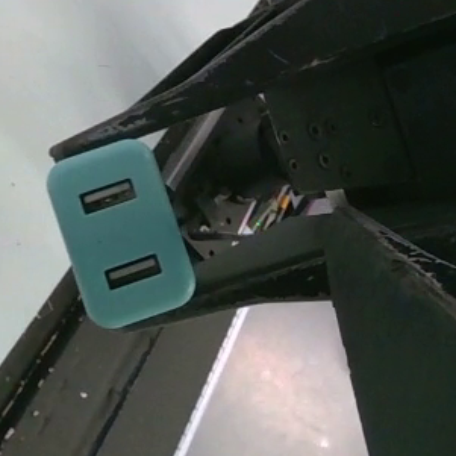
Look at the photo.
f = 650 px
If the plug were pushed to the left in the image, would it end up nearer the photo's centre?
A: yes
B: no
B
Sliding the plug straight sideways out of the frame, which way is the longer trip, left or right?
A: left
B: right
B
